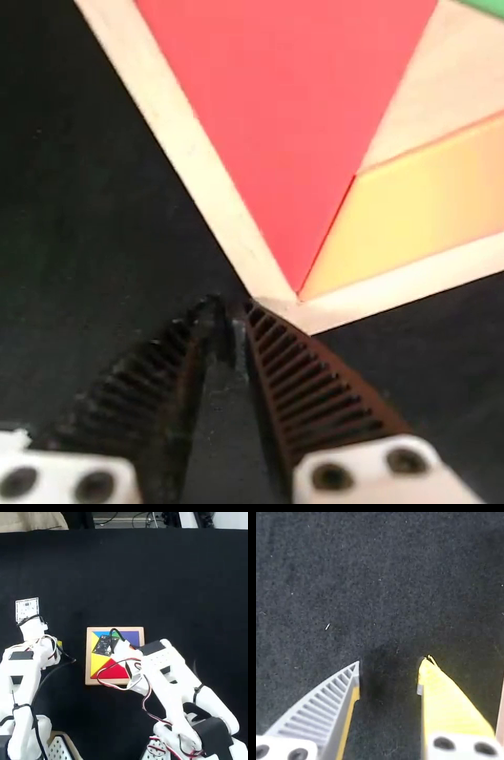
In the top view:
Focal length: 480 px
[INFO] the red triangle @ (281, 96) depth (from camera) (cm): 9.5
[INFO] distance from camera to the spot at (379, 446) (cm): 7.9
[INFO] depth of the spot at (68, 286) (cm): 12.6
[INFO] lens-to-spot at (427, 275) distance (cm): 11.9
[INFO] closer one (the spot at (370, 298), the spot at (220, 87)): spot at (220, 87)
